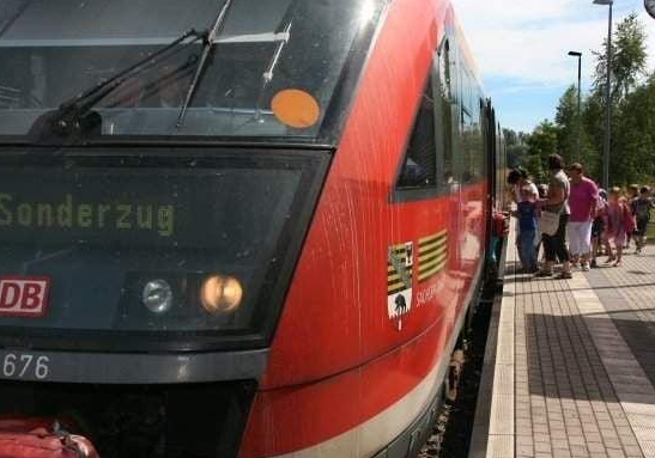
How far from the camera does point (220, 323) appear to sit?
2.79m

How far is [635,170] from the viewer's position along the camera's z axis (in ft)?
126

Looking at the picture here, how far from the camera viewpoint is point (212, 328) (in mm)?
2781

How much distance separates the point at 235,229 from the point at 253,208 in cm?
10

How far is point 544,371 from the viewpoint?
22.7ft

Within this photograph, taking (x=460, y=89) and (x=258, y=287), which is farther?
(x=460, y=89)

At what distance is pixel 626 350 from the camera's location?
7.68 metres

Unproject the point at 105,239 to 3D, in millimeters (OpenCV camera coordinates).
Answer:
(-802, 39, 2951)

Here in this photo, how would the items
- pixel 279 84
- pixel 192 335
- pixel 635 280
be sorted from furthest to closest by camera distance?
pixel 635 280 → pixel 279 84 → pixel 192 335

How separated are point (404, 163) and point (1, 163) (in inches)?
65.6

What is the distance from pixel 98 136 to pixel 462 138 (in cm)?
328

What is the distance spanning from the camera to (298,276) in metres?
2.89

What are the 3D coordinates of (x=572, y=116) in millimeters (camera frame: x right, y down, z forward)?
(15701, -7200, 52229)

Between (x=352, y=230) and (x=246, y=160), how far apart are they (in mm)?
491

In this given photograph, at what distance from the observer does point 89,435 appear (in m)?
2.98

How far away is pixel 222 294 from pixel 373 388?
0.84 metres

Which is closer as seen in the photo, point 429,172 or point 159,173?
point 159,173

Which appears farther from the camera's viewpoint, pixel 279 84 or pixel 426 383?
pixel 426 383

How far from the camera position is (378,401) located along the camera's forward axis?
336cm

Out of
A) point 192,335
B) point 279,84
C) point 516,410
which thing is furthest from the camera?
point 516,410

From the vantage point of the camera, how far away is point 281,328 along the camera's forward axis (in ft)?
9.30

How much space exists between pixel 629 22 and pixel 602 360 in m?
34.8

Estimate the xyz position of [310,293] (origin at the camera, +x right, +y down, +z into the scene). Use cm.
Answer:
(-6, 23, 293)
